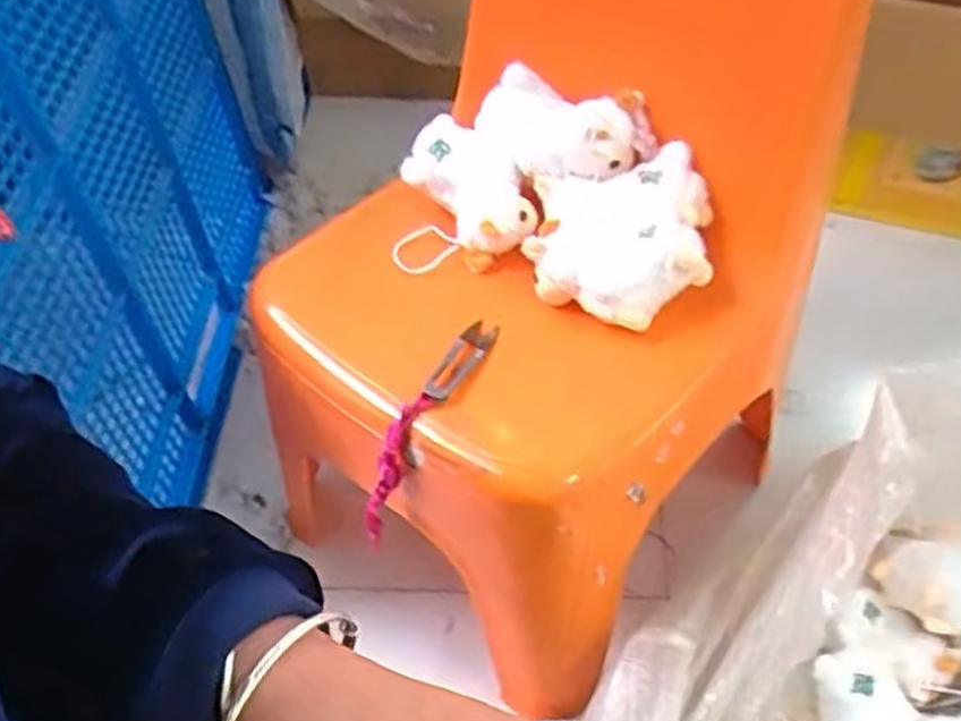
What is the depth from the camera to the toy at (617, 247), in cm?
65.6
